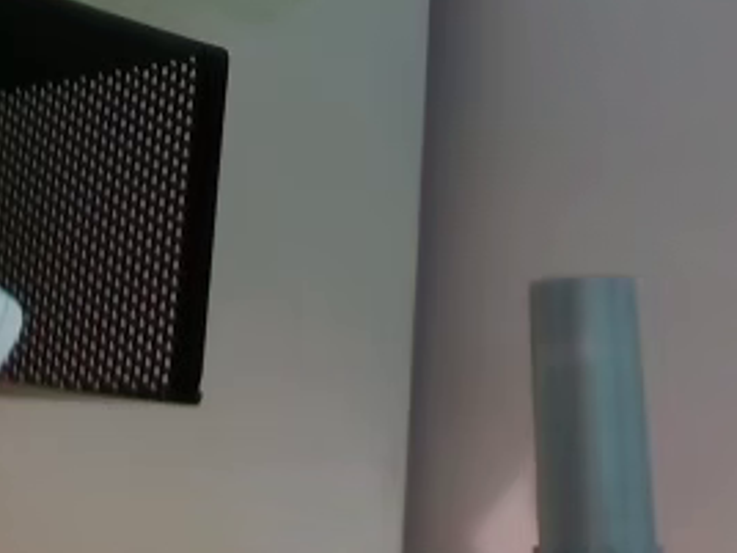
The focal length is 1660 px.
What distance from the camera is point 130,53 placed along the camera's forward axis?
0.323 m

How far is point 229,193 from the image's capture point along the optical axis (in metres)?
0.478

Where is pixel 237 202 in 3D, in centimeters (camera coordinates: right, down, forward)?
(-3.8, -2.2, 48.1)

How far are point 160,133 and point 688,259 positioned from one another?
0.215 m

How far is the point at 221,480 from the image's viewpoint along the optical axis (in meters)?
0.472

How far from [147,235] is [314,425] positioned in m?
0.184

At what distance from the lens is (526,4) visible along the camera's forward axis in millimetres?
543

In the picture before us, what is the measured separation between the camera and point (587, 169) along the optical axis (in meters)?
0.523

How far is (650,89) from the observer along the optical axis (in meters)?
0.512

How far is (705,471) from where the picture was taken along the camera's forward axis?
1.592 feet

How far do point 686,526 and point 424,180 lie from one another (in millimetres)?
145

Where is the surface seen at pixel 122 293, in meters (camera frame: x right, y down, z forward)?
(-0.049, 0.003, 0.330)

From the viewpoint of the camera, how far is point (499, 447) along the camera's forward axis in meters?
0.530

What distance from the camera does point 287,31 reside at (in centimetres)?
49.9

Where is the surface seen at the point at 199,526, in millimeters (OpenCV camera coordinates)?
(-47, 70, 465)

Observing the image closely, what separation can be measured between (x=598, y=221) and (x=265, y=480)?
130 millimetres

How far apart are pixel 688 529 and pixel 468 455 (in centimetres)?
7.8

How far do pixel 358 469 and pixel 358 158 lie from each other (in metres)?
0.097
